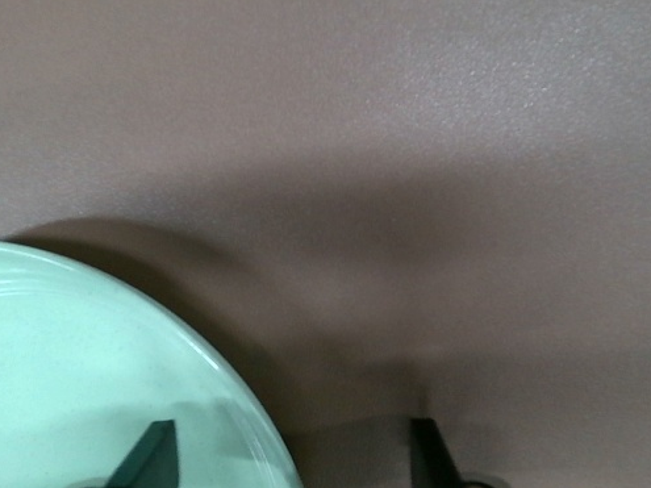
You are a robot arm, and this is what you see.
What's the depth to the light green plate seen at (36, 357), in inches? ~6.3 in
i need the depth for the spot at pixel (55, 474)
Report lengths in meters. ~0.166 m
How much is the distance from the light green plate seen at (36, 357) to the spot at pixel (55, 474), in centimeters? ~4.1 cm
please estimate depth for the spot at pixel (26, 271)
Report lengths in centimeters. ~14.9 cm
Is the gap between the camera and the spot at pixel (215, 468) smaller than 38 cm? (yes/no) yes
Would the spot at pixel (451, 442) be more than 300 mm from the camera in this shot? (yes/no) no
